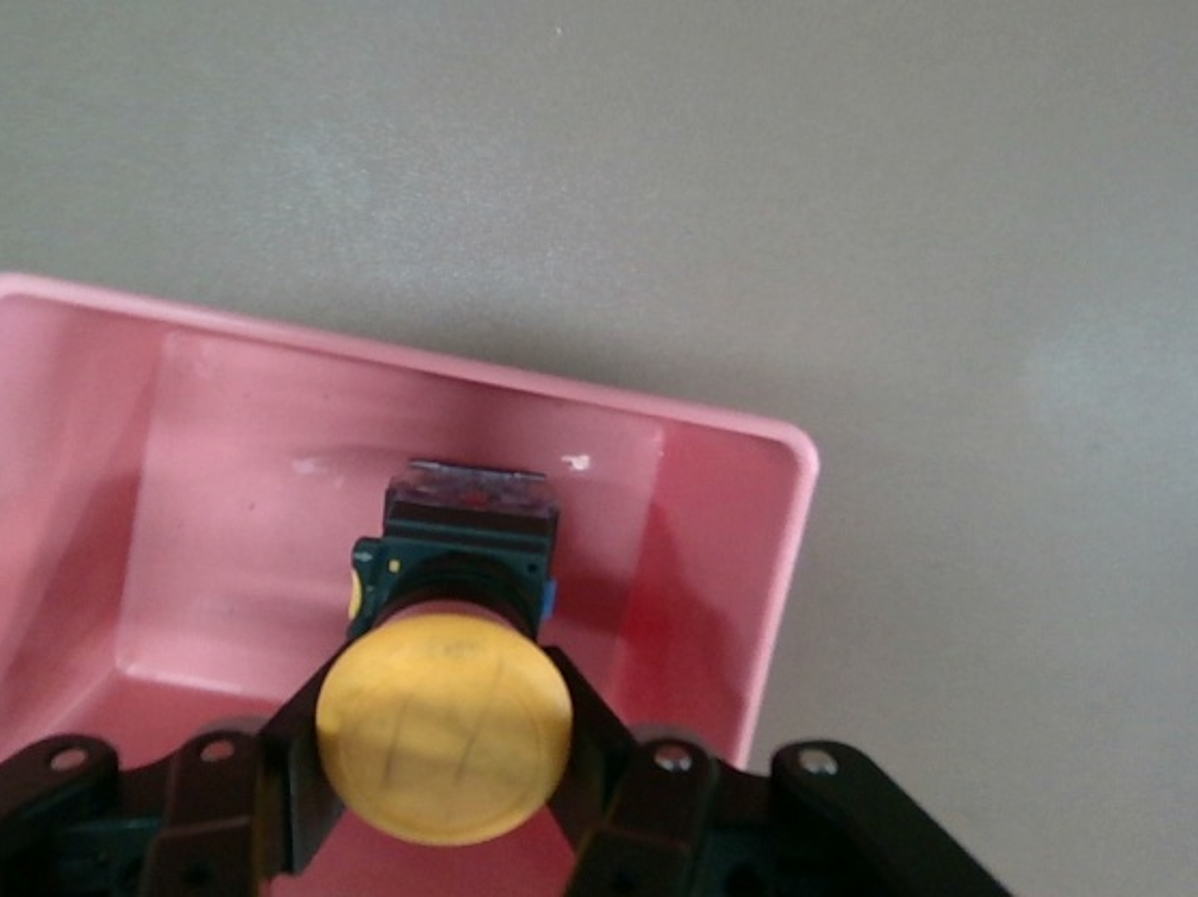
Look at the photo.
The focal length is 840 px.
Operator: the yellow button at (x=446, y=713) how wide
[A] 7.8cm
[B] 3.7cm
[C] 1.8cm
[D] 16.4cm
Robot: B
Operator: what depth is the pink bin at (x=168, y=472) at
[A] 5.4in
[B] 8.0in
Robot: B
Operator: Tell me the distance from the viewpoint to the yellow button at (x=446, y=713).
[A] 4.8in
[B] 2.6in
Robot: A
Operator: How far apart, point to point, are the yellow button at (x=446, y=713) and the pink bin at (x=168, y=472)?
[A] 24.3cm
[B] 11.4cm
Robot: B
